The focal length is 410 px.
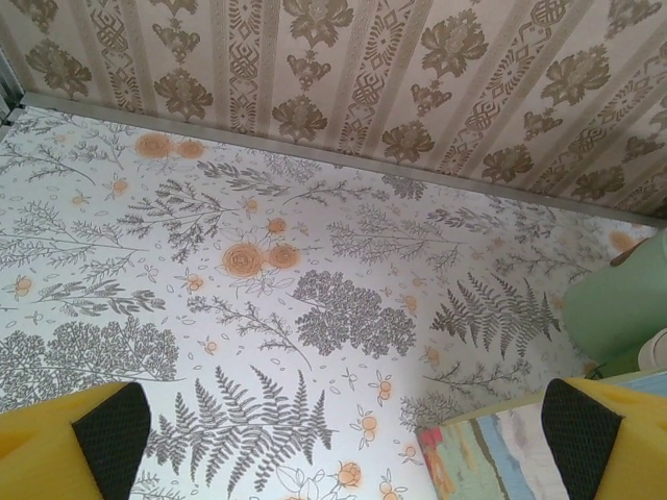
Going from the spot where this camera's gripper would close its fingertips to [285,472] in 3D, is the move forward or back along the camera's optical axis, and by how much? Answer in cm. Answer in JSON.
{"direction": "forward", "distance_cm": 23.3}

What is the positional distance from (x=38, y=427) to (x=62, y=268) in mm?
366

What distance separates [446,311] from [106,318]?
1.088 ft

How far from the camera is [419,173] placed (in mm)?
552

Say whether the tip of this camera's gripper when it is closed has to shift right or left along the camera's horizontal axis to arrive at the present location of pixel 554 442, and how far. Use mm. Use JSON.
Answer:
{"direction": "right", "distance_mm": 47}

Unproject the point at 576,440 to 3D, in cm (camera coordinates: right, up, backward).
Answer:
(4.9, -3.9, -8.2)

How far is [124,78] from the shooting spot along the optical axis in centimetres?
47.5

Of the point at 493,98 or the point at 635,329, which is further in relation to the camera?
the point at 493,98

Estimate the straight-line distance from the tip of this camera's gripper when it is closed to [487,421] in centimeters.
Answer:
19.8

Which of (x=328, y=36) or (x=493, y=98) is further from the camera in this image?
(x=493, y=98)

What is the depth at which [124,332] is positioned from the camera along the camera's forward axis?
356 millimetres

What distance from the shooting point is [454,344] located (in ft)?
1.369

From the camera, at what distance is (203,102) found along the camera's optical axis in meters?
0.496

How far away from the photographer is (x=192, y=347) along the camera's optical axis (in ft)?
1.189

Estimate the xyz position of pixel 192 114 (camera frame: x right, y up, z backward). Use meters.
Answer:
(-0.183, 0.173, -0.511)

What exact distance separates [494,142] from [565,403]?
0.488 m

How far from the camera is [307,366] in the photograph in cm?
37.5

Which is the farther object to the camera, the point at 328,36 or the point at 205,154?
the point at 205,154

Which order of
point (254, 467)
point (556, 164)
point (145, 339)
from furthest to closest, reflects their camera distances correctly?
1. point (556, 164)
2. point (145, 339)
3. point (254, 467)

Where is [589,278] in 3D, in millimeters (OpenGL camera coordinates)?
(279, -31, -446)

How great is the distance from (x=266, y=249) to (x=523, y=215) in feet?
1.121

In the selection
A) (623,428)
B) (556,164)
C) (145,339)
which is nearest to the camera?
(623,428)

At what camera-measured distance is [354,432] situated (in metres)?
0.354

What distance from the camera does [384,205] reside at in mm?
492

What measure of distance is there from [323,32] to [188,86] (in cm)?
17.8

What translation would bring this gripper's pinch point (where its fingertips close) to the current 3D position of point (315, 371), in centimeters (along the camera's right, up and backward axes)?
(-2.2, -7.7, -28.0)

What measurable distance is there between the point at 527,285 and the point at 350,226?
220mm
